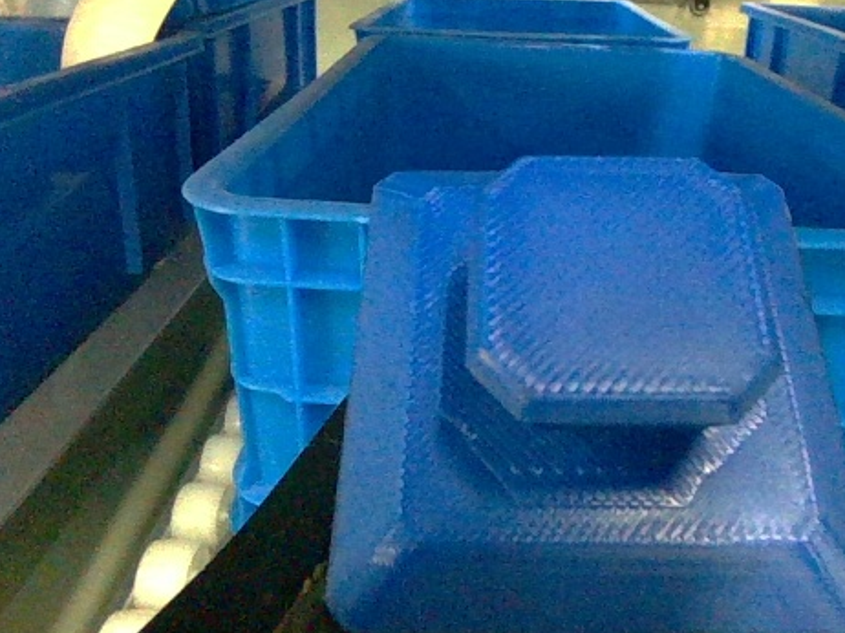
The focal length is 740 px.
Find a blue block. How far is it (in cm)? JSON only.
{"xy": [525, 505], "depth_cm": 6.0}
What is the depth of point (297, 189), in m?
0.360
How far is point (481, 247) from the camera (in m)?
0.064
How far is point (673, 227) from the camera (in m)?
0.068
